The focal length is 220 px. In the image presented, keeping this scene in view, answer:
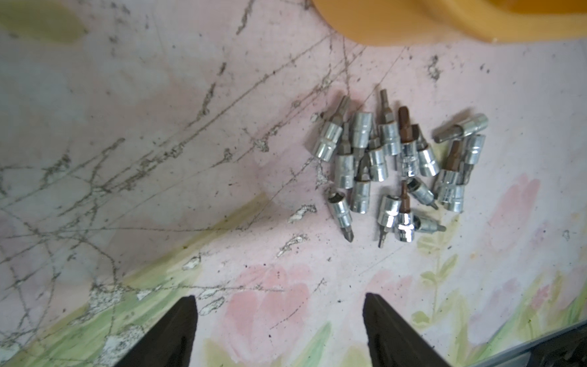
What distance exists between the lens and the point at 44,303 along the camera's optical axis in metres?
0.097

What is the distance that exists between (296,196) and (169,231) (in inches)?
2.69

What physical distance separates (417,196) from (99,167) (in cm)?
17.3

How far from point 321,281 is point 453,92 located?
141 mm

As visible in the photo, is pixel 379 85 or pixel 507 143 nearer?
pixel 379 85

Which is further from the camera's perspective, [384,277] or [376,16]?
[384,277]

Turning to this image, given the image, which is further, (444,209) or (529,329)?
(529,329)

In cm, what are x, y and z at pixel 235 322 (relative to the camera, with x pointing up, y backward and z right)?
(-8.0, -13.7, -3.6)

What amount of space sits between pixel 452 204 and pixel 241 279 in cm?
14.9

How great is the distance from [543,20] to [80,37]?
0.147m

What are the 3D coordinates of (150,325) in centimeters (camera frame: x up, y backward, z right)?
(-7.3, -11.8, -7.8)

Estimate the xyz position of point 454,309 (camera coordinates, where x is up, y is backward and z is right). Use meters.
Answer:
(-0.107, -0.214, 0.146)

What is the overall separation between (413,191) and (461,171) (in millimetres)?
42

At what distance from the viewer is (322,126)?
122 mm

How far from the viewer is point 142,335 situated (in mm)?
118

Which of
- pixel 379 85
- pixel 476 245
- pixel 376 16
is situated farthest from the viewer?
pixel 476 245

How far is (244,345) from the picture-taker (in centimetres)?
14.4

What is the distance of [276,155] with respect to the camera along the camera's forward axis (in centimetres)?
11.7

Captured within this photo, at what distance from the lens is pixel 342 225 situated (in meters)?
0.135

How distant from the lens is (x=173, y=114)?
9.5 centimetres

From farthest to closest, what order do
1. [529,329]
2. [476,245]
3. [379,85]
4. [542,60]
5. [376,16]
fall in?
[529,329] → [476,245] → [542,60] → [379,85] → [376,16]

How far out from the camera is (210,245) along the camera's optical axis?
117 millimetres

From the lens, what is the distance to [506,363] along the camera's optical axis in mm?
285
